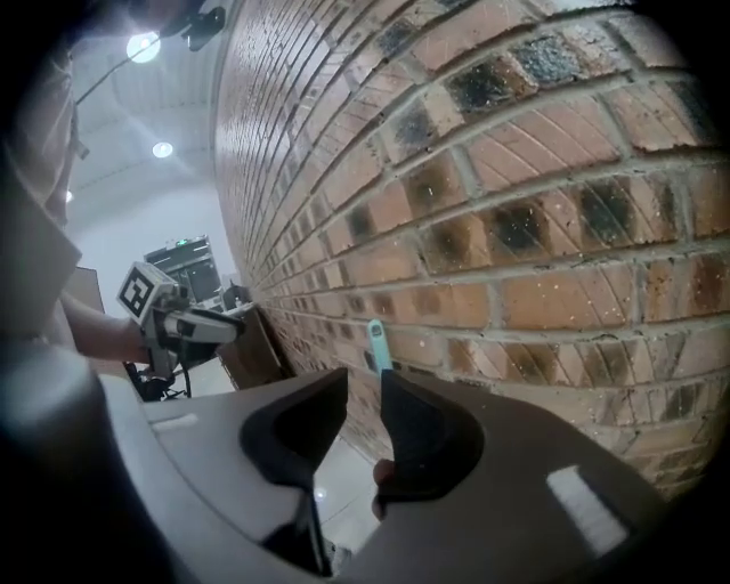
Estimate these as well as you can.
### How much distance lies between the surface at column 361, row 306 and the surface at column 311, row 274, point to point?
A: 4.0 centimeters B: 16.5 centimeters C: 8.2 centimeters
B

### distance from camera to the surface at column 311, row 274?
A: 20.5 centimeters B: 38.4 centimeters
B

### Tell me the distance from the viewpoint to the surface at column 225, row 403.
A: 4.5 centimeters B: 2.8 centimeters
A

### Is the surface at column 276, row 301 at less than 200 centimeters from the camera?
A: No B: Yes
B

### When you look at this picture and think about how far things are from the camera, which would you say is nearer, the surface at column 209, row 237 or the surface at column 265, row 316?
A: the surface at column 209, row 237 B: the surface at column 265, row 316
B

### Work out which of the surface at column 361, row 306 and the surface at column 283, row 347 is closer to the camera.
A: the surface at column 283, row 347 B: the surface at column 361, row 306
B

